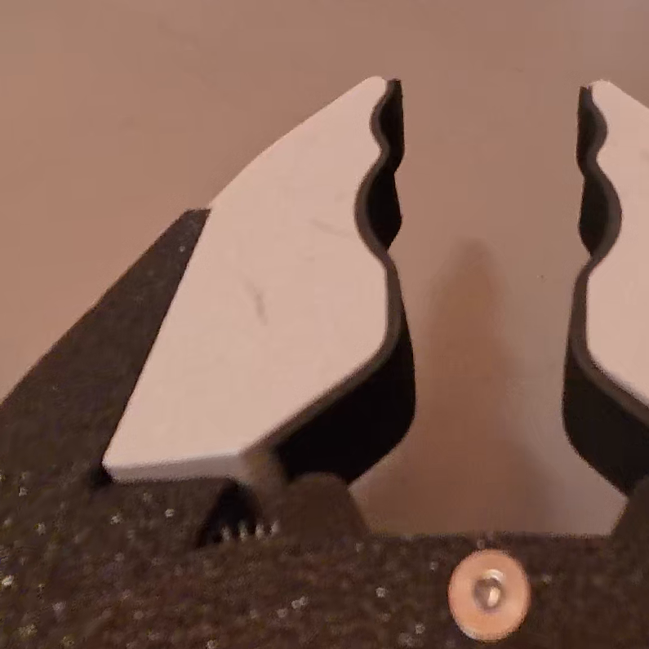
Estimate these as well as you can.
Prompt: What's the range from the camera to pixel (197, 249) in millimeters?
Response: 92

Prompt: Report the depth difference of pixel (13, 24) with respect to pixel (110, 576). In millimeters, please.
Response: 185

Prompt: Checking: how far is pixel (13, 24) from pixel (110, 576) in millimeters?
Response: 244

